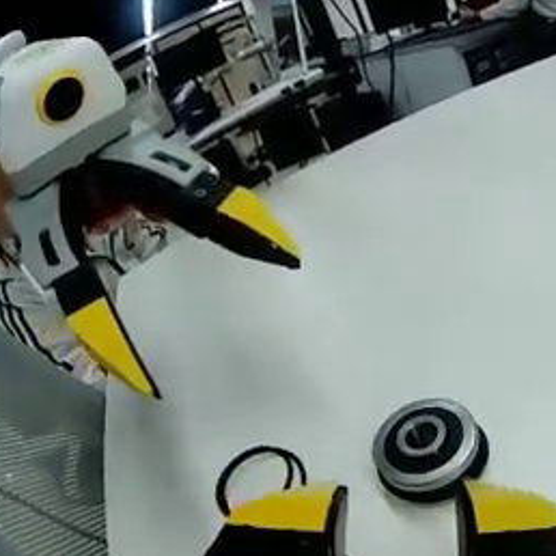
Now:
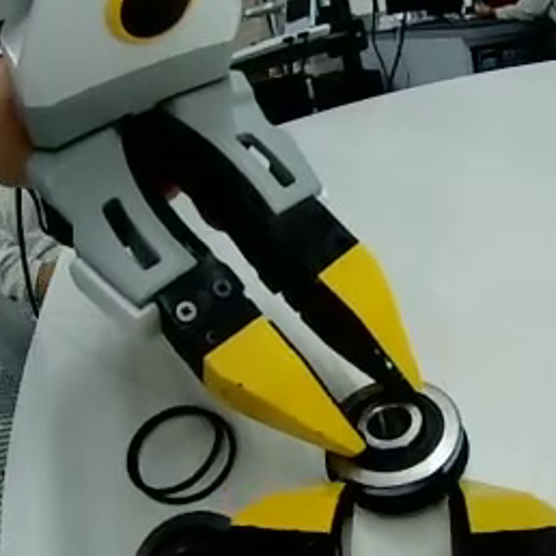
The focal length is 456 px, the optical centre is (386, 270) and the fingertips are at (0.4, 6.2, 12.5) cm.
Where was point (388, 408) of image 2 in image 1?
[420, 423]
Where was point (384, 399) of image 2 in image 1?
[416, 416]
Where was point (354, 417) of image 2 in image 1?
[393, 432]
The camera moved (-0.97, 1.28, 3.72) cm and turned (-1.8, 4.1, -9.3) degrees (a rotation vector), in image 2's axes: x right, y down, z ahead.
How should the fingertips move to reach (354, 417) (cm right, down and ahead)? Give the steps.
In image 1: (393, 432)
Lens distortion: small
With the camera's turn undone = (393, 432) rotated by (1.8, -4.1, 9.3) degrees = (336, 413)
Shift in x = 336 - 354 = -18 px
Pixels from centre = 336 - 386 = -50 px
Depth = (focal length * move right - pixels from centre * move ahead) / shift = (456 * (-0.97) - (-50) * 3.72) / (-18) = (-442.32 - (-186)) / (-18) = -256.32 / (-18) = 14.2 cm
Right of the camera = (x - centre x) * depth / focal length = (354 - 386) * 14.2 / 456 = -1.0 cm
Down from the camera = (y - centre y) * depth / focal length = (417 - 270) * 14.2 / 456 = 4.6 cm
Offset = (right, down, depth) - fingertips = (-1.0, 4.6, 14.2) - (0.4, 6.2, 12.5) = (-1.4, -1.6, 1.7) cm
Would the fingertips close on that exact spot? no
